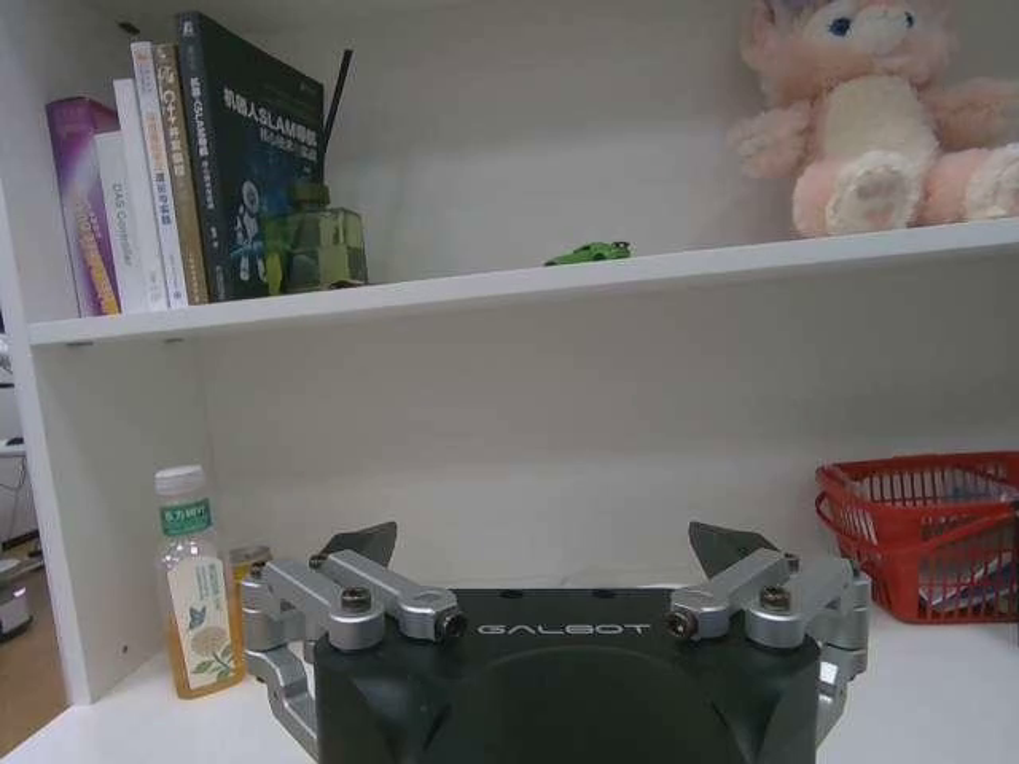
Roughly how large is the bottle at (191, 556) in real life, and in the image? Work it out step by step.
Physical span ≈ 20.3 cm
Endpoints: (179, 468), (211, 691)
Span in the image = √((211 - 179)² + (691 - 468)²) = 225 px
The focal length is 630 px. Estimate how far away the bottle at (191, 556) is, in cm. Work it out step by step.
Depth = focal length × physical span / span in the image = 630 × 20.3 / 225 = 56.8 cm
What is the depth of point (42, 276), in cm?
55.2
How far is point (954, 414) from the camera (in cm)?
69.2
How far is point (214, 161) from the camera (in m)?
0.555
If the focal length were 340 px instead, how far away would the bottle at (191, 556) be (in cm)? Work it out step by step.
Depth = focal length × physical span / span in the image = 340 × 20.3 / 225 = 30.7 cm
